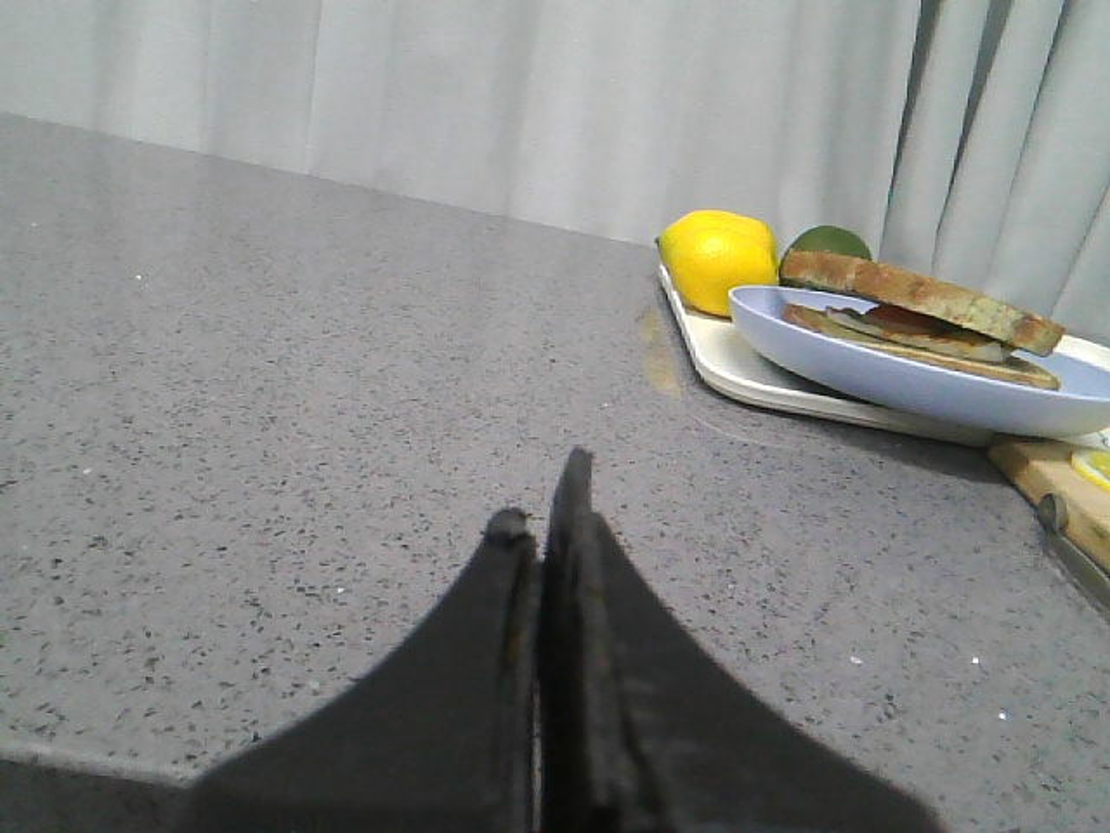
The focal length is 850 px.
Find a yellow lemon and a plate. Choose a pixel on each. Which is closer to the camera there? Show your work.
Yellow lemon: at (706, 259), depth ≈ 56.7 cm
Plate: at (899, 382), depth ≈ 40.2 cm
Comparison: 40.2 < 56.7
Closer to the camera: plate
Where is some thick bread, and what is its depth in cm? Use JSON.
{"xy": [816, 269], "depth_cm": 49.9}
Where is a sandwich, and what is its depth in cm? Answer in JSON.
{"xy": [927, 320], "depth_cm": 48.1}
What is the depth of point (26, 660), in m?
0.20
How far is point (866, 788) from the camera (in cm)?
5.9
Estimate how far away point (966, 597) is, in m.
0.31
